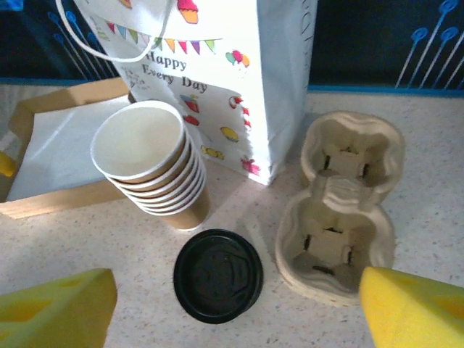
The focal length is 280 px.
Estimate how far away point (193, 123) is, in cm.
38.0
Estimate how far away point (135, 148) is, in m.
0.284
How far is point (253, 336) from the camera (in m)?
0.314
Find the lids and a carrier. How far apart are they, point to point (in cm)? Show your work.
Lids: at (217, 275), depth: about 30.0 cm
Carrier: at (341, 217), depth: about 29.9 cm
Gap across the image: about 14.5 cm
Depth gap = 30.0 - 29.9 = 0.1 cm
Total distance = sqrt(gap across the image^2 + depth gap^2) = sqrt(14.5^2 + 0.1^2) = 14.5 cm
